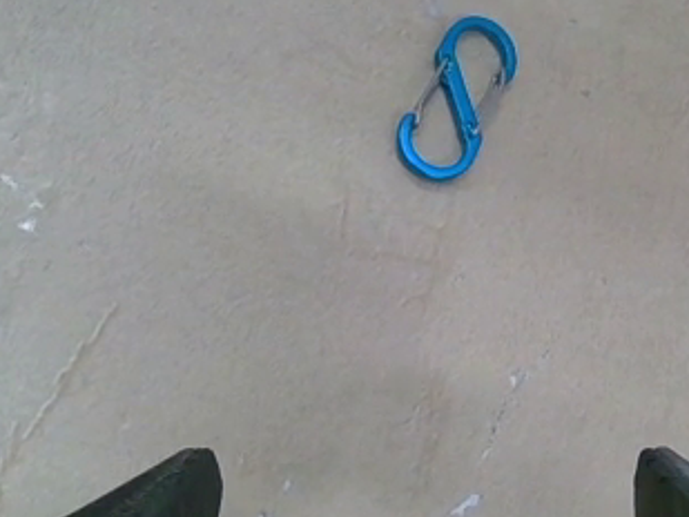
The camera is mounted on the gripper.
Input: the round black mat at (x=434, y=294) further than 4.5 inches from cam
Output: round black mat not visible
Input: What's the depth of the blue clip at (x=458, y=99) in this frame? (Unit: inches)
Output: approximately 9.5 inches
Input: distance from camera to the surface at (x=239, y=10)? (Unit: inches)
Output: approximately 9.3 inches
